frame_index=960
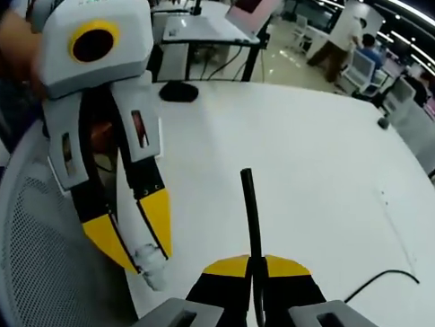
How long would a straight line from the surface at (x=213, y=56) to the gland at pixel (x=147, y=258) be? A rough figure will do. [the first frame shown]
approx. 2267 millimeters
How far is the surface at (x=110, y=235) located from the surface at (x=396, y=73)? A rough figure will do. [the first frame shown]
approx. 3852 millimeters
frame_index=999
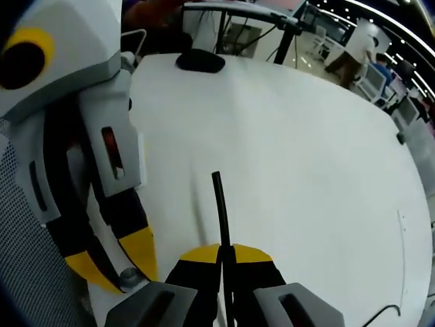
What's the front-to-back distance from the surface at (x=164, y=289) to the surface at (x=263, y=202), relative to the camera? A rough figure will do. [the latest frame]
approx. 128 millimeters
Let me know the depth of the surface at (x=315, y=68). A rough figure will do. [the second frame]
approx. 2399 millimeters
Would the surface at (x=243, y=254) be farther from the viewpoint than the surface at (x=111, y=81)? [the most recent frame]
yep
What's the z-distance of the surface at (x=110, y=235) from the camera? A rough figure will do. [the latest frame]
approx. 131 millimeters
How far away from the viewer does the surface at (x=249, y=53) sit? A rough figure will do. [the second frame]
approx. 1490 millimeters
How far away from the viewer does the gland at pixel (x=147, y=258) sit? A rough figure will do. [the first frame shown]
approx. 111 millimeters
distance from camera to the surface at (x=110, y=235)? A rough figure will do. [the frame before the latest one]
approx. 103 millimeters
